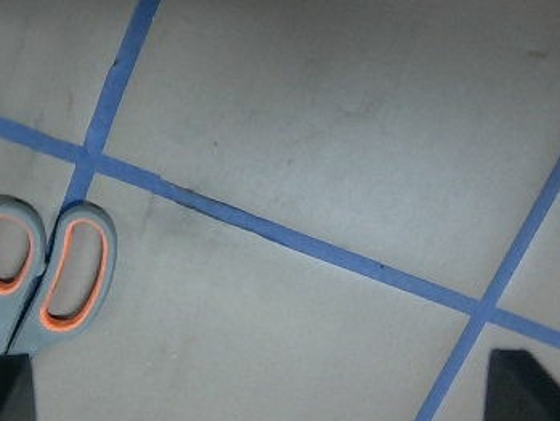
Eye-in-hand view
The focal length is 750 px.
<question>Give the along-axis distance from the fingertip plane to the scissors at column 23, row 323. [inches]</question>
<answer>9.6 in.</answer>
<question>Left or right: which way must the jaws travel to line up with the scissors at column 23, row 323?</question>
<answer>Left.</answer>
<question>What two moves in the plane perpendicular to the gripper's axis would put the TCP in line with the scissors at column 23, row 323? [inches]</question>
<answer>Left: 4.7 in, down: 3.8 in.</answer>
